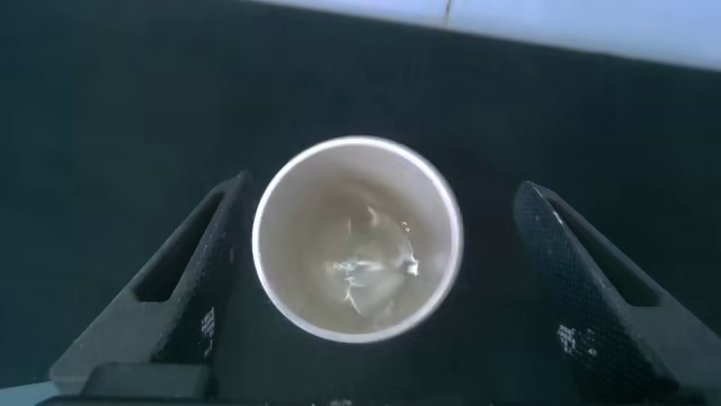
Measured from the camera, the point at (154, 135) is 26.2 centimeters away.
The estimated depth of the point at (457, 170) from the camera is 25.4 centimeters.
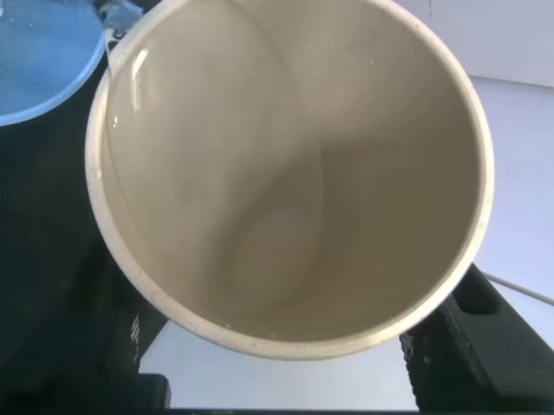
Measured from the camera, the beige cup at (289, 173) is 12.8 centimeters away.
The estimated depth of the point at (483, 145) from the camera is 8.2 centimeters.
